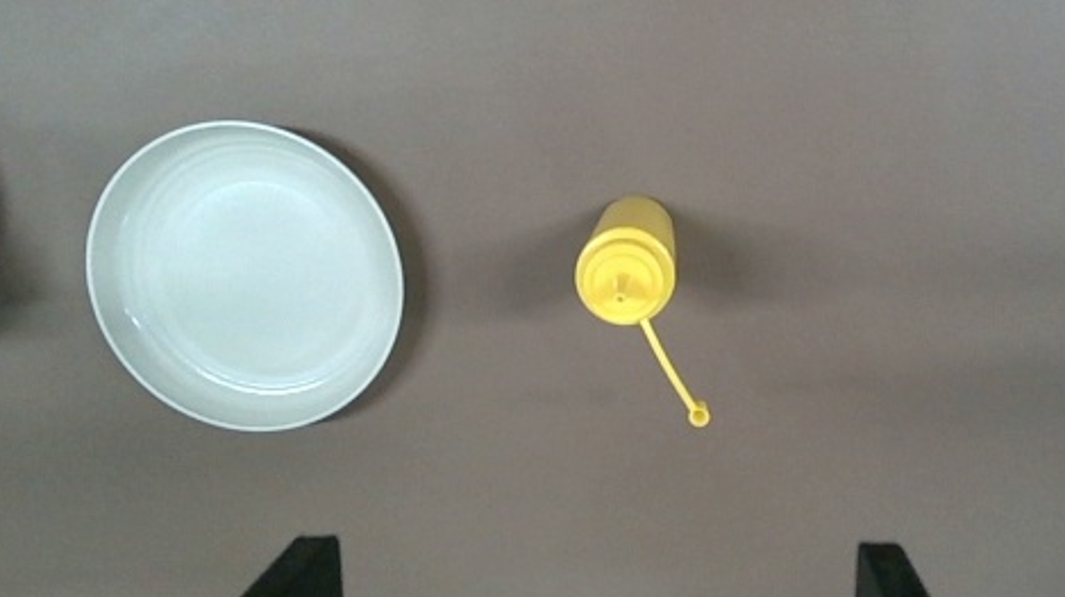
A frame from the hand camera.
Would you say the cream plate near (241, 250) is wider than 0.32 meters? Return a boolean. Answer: False
